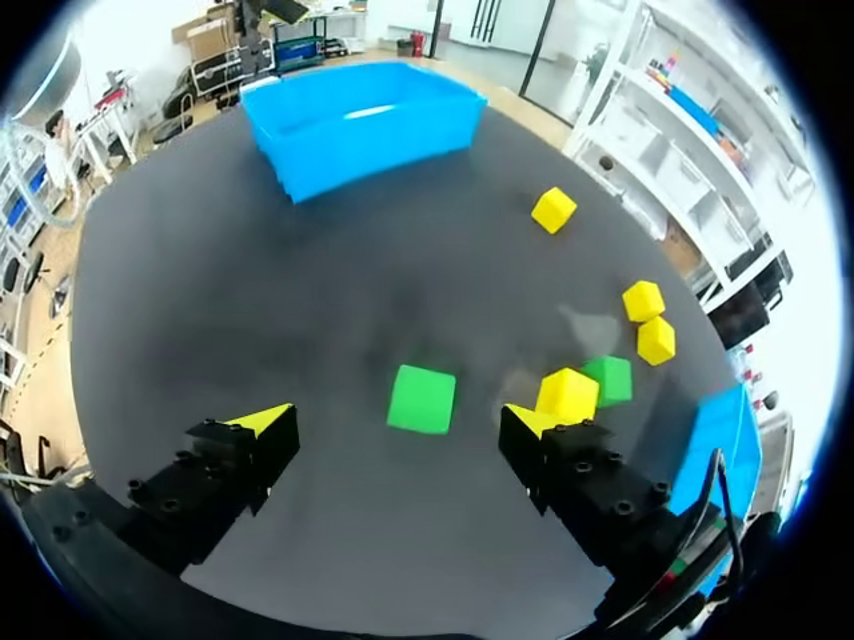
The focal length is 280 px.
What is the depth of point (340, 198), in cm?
22.0
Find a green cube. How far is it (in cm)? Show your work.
Pixel: (423, 398)
Opposite edges: (416, 431), (428, 369)
Size in pixels = √((428 - 416)² + (431 - 369)²) = 63 px
Actual size ≈ 3.0 cm
Distance from the camera = focal length × actual size / size in pixels = 280 × 3.0 / 63 = 13.3 cm
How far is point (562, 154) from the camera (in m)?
0.314
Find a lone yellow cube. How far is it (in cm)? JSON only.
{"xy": [554, 208], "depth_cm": 21.8}
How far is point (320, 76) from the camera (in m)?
0.240
